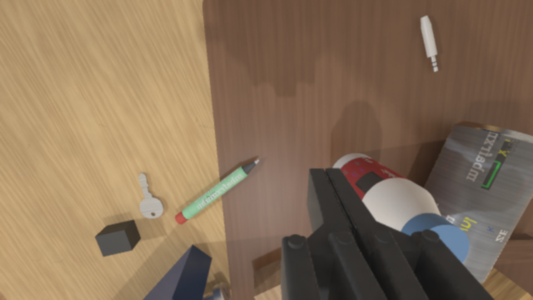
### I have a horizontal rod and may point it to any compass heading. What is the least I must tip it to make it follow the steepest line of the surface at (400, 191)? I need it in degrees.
66

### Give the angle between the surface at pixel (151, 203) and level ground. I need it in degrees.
0

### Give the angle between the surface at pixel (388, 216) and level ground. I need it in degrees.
66

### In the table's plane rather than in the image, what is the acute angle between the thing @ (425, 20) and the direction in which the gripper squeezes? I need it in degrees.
70

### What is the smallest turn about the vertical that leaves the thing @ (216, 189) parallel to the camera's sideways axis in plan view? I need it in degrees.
37

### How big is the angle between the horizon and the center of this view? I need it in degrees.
76

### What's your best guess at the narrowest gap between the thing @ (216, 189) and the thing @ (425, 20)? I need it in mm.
170

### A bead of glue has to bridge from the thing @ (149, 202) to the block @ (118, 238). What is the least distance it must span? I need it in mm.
12

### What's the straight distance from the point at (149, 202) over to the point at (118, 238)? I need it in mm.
38

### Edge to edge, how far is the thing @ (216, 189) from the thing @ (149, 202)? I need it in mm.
13

